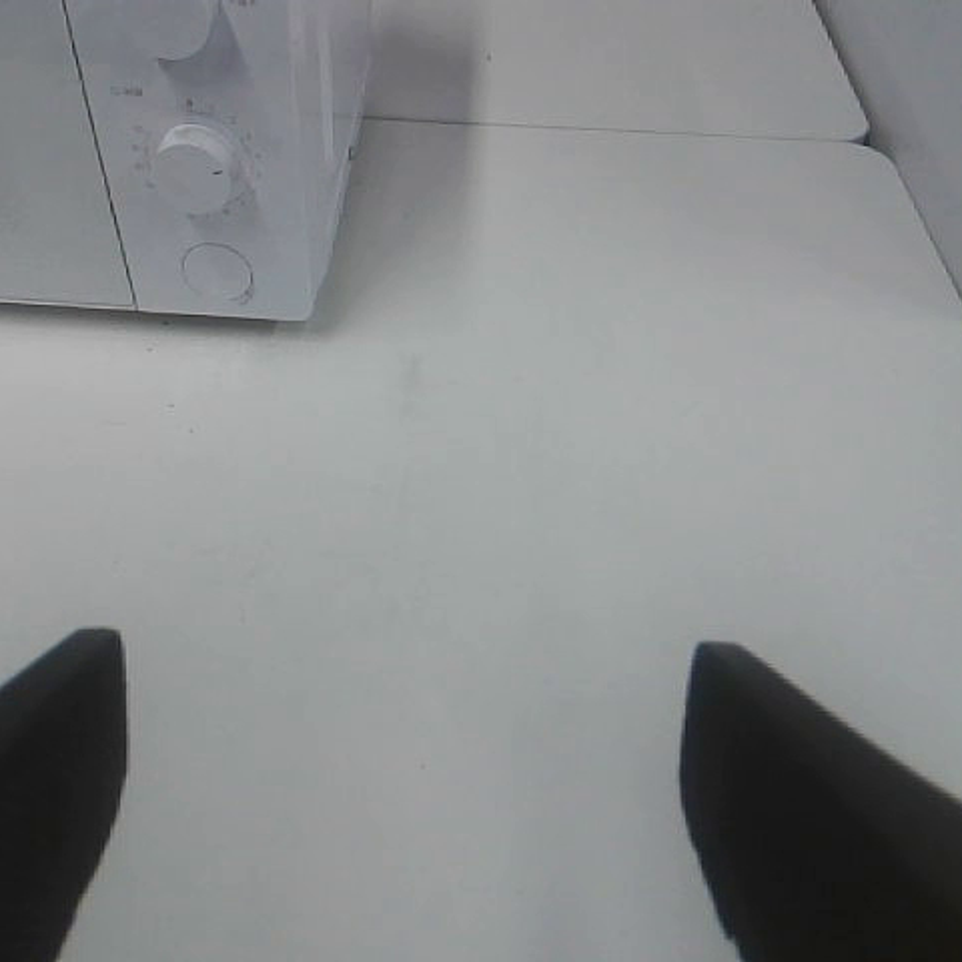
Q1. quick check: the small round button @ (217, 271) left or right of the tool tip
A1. left

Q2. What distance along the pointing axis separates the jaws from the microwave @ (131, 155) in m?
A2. 0.368

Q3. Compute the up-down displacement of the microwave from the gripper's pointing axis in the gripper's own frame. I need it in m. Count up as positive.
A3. +0.033

